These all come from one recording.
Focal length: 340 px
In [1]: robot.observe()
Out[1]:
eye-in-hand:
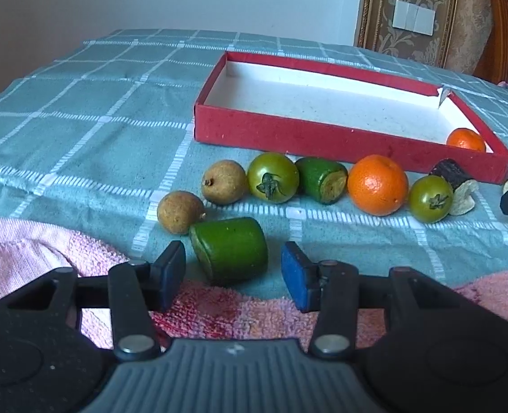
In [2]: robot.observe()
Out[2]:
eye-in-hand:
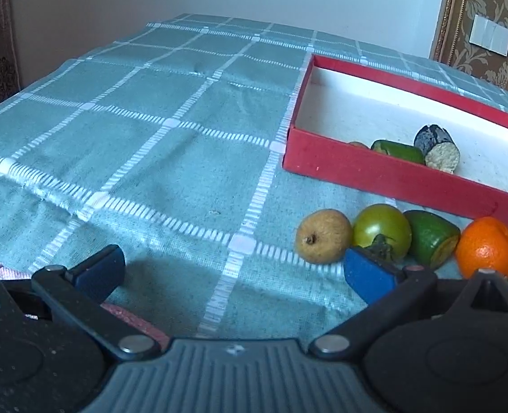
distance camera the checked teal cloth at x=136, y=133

24.9 centimetres

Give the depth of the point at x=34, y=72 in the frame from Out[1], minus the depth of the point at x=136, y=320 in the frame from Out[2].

26.4 centimetres

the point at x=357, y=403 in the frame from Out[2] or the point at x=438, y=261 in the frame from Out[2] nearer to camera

the point at x=357, y=403 in the frame from Out[2]

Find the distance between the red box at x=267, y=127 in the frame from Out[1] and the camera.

25.8 centimetres

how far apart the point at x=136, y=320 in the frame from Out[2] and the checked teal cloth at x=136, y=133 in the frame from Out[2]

16.4 centimetres

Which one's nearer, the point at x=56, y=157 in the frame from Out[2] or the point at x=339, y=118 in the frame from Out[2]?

the point at x=56, y=157 in the frame from Out[2]

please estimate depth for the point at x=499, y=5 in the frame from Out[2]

65.2 centimetres

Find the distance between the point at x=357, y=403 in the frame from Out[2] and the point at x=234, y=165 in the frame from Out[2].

19.9 centimetres

